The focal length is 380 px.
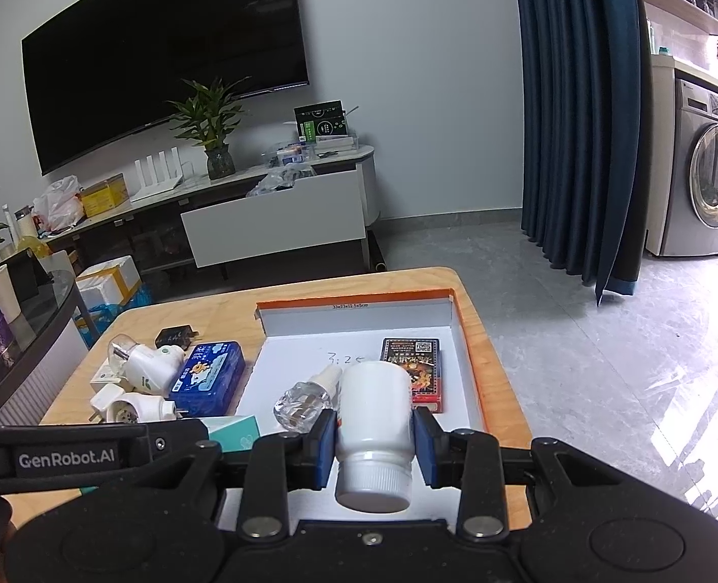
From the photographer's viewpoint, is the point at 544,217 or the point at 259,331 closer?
the point at 259,331

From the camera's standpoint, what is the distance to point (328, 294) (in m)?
0.526

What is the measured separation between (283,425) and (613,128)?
1103 millimetres

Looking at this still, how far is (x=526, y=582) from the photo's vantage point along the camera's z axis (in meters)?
0.038

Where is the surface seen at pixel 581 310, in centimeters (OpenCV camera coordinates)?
(68.9, 4.6, 103.2)

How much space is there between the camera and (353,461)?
11.4cm

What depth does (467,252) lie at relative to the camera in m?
1.470

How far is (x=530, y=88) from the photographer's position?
3.990 ft

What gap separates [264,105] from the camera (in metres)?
1.395

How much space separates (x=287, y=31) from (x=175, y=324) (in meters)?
1.251

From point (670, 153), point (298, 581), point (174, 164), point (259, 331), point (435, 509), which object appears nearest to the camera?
point (298, 581)

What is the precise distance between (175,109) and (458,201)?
1.295m

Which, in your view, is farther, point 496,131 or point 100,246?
point 496,131

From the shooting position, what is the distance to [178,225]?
129.7 cm

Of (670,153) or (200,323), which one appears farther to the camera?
(670,153)

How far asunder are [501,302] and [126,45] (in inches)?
70.70

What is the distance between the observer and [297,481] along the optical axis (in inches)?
3.55

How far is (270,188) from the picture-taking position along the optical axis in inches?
45.52

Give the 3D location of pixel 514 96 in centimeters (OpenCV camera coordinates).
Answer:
(65.4, -85.7, 137.4)

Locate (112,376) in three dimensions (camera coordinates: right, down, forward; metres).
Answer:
(-0.298, 0.095, 0.377)

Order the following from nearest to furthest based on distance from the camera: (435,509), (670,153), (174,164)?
1. (435,509)
2. (670,153)
3. (174,164)

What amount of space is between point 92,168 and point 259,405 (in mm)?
1732

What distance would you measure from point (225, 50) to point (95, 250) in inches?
37.13
